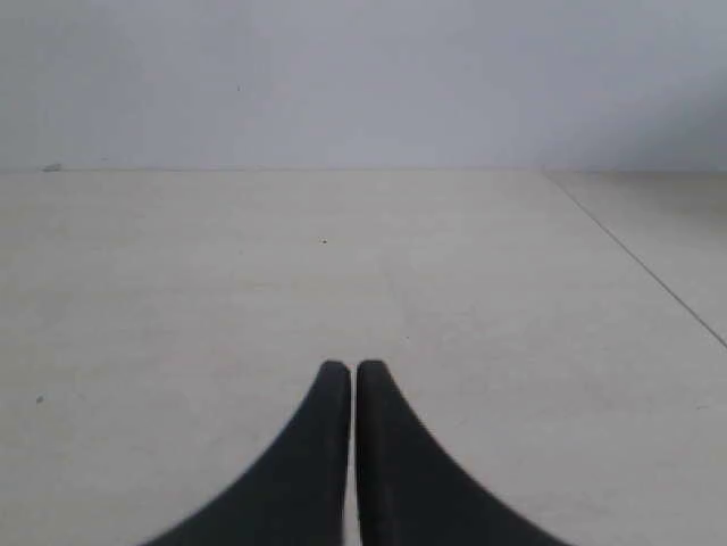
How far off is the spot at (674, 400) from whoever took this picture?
384 mm.
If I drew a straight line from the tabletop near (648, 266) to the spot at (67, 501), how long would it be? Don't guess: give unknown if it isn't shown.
504 mm.
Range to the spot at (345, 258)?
518 mm.
